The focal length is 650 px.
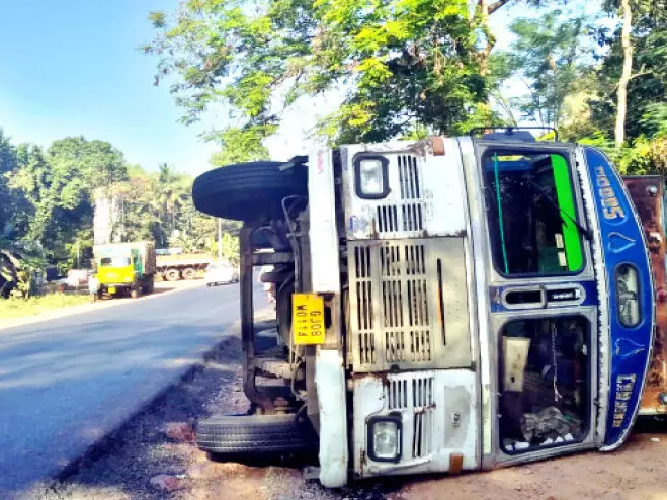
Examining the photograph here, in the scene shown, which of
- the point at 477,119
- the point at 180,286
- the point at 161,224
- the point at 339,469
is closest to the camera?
the point at 339,469

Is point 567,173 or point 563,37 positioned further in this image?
point 563,37

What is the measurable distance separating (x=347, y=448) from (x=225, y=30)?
1406 cm

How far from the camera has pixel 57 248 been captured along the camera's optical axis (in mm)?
35739

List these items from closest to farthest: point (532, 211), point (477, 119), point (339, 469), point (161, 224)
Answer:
point (339, 469), point (532, 211), point (477, 119), point (161, 224)

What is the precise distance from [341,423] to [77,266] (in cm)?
3726

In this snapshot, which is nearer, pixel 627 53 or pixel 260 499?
pixel 260 499

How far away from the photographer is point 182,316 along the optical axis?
15.1 meters

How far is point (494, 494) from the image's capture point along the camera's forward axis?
3356 millimetres

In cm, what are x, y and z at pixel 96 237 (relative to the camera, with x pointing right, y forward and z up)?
(-1412, 3934, 75)

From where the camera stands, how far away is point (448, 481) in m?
3.55

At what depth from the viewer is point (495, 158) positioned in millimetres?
3829

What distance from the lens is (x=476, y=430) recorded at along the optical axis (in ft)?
11.3

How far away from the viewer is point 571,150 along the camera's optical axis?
153 inches

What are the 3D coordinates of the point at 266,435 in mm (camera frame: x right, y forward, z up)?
(-403, 3953, -1122)

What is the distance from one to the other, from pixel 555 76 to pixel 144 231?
3425 centimetres

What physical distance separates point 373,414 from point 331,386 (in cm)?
27

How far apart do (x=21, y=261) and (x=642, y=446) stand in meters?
24.7

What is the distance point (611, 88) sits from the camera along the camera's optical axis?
1871 cm

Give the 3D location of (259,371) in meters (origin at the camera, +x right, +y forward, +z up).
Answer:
(-0.48, 4.23, -0.79)

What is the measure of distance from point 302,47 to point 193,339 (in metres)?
7.55

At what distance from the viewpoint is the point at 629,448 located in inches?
156
